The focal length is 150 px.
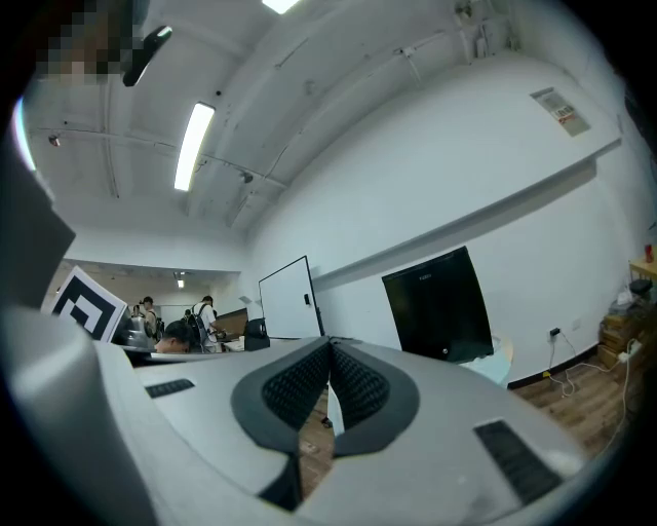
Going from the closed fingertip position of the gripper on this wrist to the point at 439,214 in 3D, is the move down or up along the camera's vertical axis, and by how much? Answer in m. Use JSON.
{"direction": "up", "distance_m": 0.391}

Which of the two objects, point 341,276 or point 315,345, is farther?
point 341,276

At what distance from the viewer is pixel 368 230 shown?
1.353 metres

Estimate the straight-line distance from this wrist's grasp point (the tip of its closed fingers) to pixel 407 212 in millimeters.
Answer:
1280

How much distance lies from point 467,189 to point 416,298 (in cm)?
93.3

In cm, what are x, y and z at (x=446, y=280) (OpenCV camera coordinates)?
(47.3, 8.6, 54.2)

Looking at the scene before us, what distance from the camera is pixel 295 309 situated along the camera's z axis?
1699 millimetres

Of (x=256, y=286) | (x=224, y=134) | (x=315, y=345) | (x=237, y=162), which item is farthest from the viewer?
(x=256, y=286)

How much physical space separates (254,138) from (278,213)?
1158 mm

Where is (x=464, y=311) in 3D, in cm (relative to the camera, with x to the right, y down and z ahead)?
(53.5, 20.6, 48.3)

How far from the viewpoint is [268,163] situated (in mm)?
1996

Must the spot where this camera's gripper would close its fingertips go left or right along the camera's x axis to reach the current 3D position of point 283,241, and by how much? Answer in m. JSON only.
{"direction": "left", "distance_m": 0.675}

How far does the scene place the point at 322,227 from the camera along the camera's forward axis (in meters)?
1.716

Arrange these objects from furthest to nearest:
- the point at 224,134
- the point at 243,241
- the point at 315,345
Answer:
the point at 243,241 → the point at 224,134 → the point at 315,345

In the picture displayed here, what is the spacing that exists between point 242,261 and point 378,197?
9.532 ft

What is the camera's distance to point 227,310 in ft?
13.382

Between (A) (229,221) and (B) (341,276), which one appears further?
(A) (229,221)

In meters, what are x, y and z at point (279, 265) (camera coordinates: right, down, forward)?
(-0.756, 0.082, 2.245)

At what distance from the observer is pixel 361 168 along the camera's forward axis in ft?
4.668

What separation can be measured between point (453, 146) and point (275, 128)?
76.65 inches

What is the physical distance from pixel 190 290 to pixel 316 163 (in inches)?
244.34

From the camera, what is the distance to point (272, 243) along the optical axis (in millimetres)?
2430

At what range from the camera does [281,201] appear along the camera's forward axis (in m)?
2.355

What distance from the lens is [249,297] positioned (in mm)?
2839

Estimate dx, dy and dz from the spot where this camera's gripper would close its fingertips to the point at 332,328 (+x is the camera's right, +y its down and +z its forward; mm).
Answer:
(29, 753, 1627)

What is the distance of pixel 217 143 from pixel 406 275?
2504 mm
